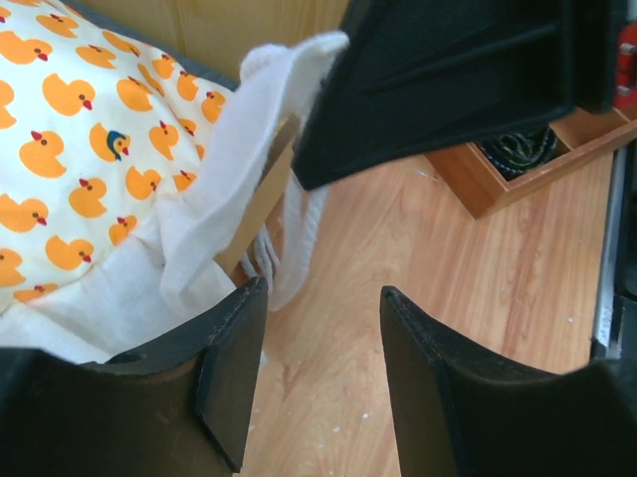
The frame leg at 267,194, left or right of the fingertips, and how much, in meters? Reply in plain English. In the left-right direction, the frame leg at 267,194 is displaced from the claw by 0.036 m to the left.
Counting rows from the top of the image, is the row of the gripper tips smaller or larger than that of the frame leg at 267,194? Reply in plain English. The row number is larger for the gripper tips.
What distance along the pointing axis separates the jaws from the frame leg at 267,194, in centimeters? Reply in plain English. The fingertips would draw level with the frame leg at 267,194 after a forward move of 9.0 cm.
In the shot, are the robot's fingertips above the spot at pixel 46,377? Yes.
